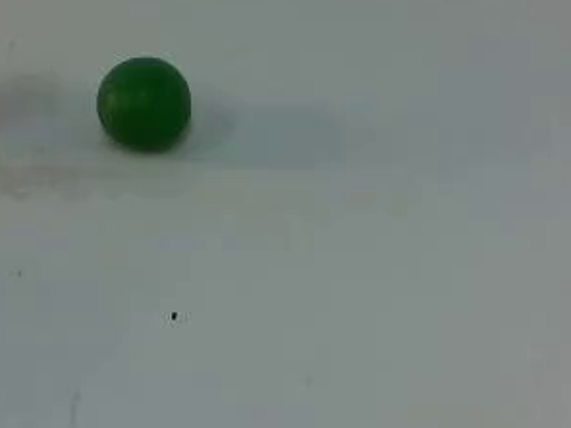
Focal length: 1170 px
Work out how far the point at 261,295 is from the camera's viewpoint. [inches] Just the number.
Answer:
19.8
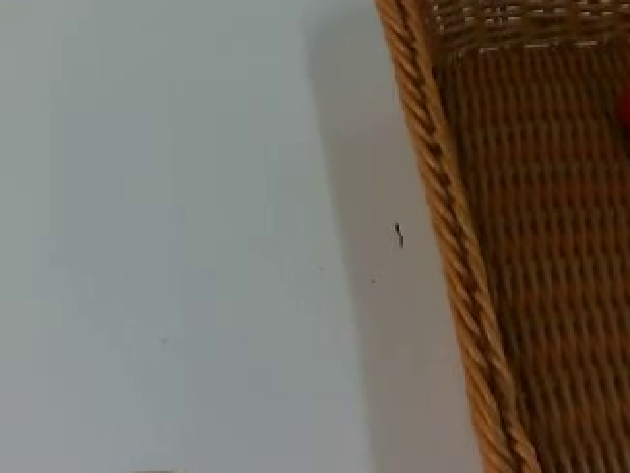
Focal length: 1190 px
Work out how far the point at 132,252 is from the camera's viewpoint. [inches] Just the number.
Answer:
19.1
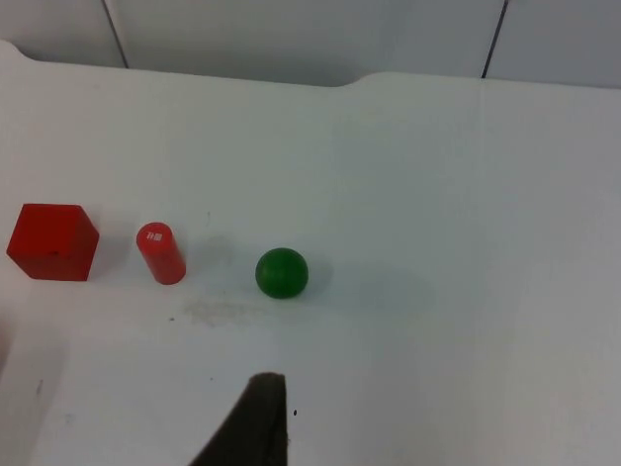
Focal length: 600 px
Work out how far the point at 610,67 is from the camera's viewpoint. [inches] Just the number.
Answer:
24.7
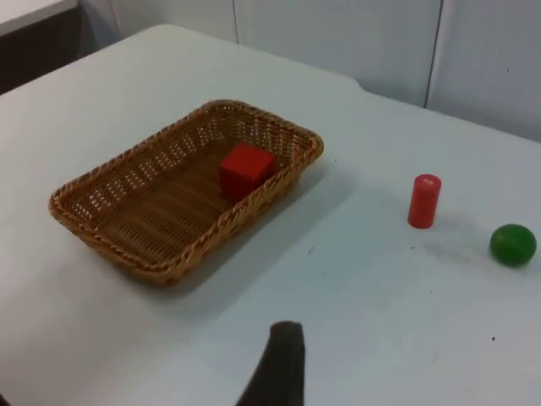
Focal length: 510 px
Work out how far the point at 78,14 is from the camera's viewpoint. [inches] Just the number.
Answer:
52.7
